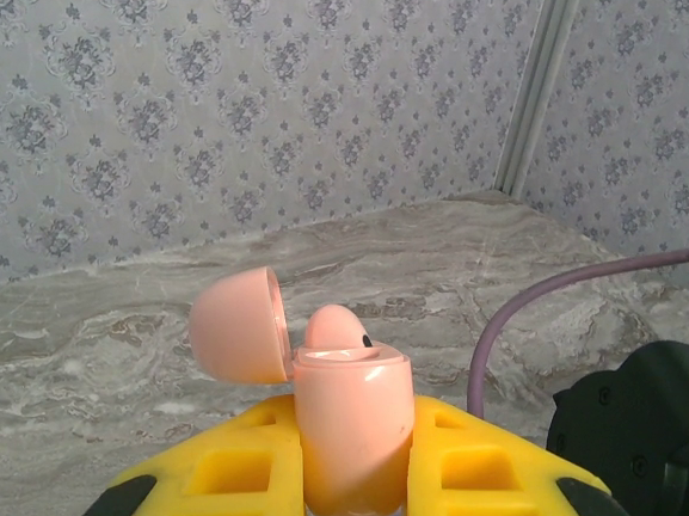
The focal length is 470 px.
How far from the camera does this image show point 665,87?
678 millimetres

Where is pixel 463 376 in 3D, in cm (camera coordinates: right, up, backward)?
(11.9, -11.8, -46.6)

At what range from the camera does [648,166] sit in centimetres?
72.1

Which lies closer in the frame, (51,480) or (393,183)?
(51,480)

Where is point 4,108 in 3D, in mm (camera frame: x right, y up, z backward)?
(-341, 150, -464)

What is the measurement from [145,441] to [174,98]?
376 mm

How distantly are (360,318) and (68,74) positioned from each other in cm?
40.0

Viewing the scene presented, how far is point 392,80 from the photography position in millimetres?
692

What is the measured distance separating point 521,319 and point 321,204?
34.1 cm

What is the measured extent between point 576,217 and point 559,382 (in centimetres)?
47.1

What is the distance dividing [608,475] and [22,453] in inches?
15.55

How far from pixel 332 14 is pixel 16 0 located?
0.342 m

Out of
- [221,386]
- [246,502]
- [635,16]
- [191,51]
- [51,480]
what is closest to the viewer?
[246,502]

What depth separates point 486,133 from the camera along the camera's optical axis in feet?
2.811

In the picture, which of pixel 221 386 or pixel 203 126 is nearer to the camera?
pixel 221 386

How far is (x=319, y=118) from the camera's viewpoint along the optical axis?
659mm

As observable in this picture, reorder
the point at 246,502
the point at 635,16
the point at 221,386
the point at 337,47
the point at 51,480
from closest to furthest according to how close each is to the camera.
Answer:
the point at 246,502 < the point at 51,480 < the point at 221,386 < the point at 337,47 < the point at 635,16

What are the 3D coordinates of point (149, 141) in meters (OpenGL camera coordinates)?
(-0.231, 0.138, -0.553)

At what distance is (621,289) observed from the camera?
63.2cm

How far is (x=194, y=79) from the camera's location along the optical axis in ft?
1.788

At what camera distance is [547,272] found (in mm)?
652

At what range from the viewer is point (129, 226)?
1.933 ft

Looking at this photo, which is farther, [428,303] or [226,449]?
[428,303]
